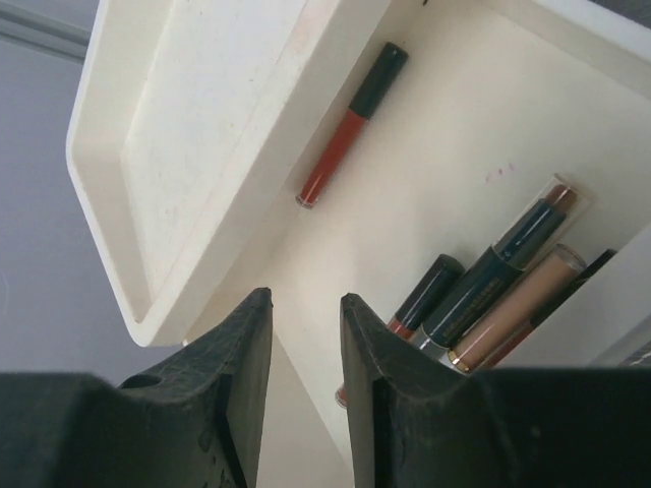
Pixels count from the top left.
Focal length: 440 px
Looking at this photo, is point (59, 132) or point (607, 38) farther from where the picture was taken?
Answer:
Point (59, 132) sits farther back.
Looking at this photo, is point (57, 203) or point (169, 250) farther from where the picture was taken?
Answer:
Point (57, 203) sits farther back.
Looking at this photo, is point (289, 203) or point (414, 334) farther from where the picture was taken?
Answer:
Point (289, 203) sits farther back.
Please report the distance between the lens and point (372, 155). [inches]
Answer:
Point (372, 155) sits about 9.6 in away.
